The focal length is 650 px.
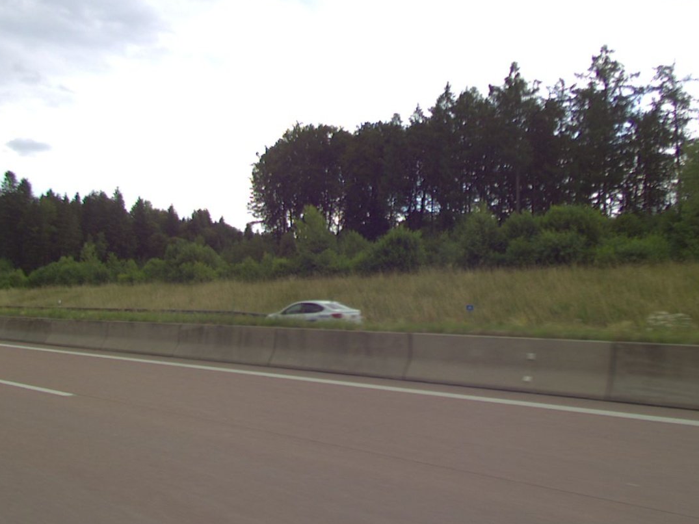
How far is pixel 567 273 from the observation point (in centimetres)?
3833

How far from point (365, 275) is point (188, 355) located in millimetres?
33494

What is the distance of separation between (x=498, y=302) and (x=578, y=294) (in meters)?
4.24

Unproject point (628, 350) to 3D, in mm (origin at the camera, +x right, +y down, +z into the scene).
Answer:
(3883, 1200, 9053)

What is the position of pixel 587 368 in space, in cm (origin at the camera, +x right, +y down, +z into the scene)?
(344, 151, 941)

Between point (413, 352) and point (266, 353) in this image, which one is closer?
point (413, 352)

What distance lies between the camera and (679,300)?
30348 millimetres

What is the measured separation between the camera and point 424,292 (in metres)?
41.3

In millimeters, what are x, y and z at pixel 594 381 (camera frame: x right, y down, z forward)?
(3501, 1668, 9257)

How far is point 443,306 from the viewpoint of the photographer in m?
37.6

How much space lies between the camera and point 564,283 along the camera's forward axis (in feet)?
118

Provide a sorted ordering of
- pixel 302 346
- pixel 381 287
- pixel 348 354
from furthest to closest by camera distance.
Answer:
1. pixel 381 287
2. pixel 302 346
3. pixel 348 354

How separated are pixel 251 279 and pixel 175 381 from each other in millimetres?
45101

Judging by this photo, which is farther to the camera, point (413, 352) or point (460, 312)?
point (460, 312)

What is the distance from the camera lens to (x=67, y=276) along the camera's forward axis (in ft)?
256

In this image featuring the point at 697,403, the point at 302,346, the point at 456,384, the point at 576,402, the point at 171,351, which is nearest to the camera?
the point at 697,403

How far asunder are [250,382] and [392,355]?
258 cm

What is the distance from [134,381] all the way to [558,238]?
35081mm

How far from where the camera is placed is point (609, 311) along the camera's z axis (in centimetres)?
3103

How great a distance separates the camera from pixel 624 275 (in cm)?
3548

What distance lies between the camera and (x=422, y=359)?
36.7 feet

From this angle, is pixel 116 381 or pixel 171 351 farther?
pixel 171 351

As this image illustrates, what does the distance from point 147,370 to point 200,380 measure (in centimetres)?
232
